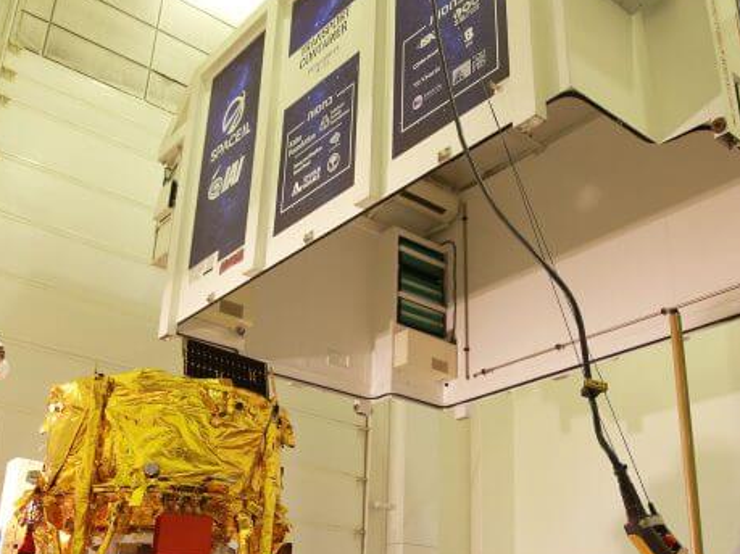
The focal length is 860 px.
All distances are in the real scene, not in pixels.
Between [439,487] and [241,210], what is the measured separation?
511cm

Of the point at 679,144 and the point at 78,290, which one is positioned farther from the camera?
the point at 78,290

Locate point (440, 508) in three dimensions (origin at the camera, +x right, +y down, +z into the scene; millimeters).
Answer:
(738, 2404, 8799)

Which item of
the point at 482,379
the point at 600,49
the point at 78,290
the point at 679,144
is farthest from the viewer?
the point at 78,290

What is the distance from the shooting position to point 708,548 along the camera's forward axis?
7035mm

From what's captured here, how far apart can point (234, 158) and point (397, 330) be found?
1291 mm

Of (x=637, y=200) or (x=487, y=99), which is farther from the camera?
(x=637, y=200)

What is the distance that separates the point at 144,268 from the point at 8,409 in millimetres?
1695

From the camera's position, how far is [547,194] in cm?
405

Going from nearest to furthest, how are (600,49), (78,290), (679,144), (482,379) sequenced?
(600,49), (679,144), (482,379), (78,290)

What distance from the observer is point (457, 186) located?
4.56 m

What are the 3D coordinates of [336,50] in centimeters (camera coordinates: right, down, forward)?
(-15, -104, 400)

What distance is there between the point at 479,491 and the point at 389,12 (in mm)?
6474

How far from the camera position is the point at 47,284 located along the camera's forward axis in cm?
692

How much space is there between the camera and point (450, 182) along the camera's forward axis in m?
4.54

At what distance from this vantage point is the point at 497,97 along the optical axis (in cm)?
285

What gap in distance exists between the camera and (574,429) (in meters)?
8.64

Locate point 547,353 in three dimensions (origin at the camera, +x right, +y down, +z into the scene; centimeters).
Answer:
(84, 36, 400)

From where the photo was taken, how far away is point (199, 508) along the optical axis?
3965 millimetres

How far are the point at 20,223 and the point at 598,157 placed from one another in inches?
193

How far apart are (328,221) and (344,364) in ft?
3.82

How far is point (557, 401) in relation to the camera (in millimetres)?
8916
